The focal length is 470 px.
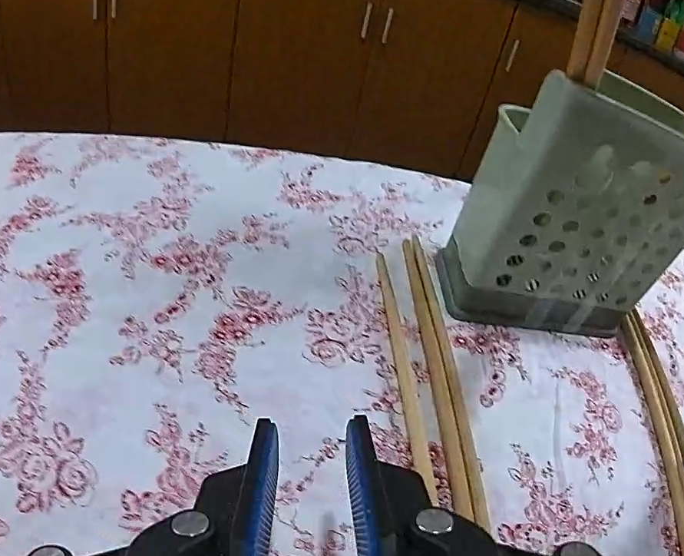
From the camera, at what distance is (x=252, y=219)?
27.3cm

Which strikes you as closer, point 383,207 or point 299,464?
point 299,464

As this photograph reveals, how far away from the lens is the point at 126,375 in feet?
0.608

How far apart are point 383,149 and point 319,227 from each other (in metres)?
1.246

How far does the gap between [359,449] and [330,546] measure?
0.076 m

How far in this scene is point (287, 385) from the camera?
0.201 m

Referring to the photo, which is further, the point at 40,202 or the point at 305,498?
the point at 40,202

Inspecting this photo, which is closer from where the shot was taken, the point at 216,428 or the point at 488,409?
the point at 216,428

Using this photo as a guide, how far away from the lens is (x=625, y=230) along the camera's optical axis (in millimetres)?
213

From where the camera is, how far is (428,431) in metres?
0.200

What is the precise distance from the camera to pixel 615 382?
0.247 m

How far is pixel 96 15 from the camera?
3.476 feet

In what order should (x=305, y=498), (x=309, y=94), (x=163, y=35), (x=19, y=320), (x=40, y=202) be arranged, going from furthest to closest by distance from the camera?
(x=309, y=94), (x=163, y=35), (x=40, y=202), (x=19, y=320), (x=305, y=498)

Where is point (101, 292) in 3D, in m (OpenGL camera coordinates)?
(-0.118, -0.006, -0.213)

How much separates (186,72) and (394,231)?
1.194m

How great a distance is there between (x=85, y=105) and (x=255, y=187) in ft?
4.275

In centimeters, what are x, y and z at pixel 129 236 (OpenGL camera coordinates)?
(-11.7, 2.5, -24.3)

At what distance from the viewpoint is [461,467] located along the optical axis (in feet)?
0.601

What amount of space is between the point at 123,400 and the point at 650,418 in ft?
0.937

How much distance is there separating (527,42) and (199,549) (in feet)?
4.838

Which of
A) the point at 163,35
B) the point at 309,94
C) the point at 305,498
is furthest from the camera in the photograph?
the point at 309,94

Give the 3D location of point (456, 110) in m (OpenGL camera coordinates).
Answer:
(0.354, 0.516, -1.369)

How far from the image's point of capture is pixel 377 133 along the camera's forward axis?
1419 millimetres
